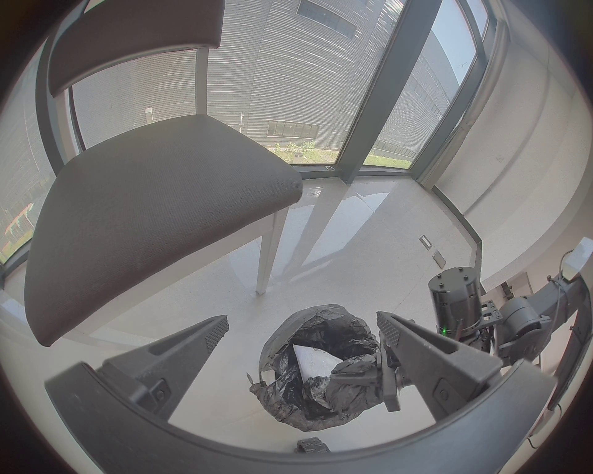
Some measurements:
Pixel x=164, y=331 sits 35 centimeters from the camera.
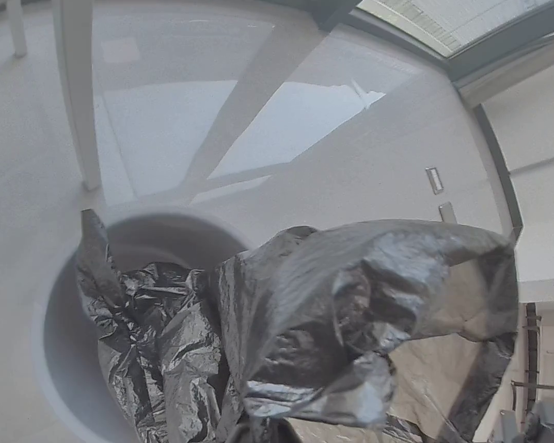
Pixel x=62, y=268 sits 16 centimeters from the camera.
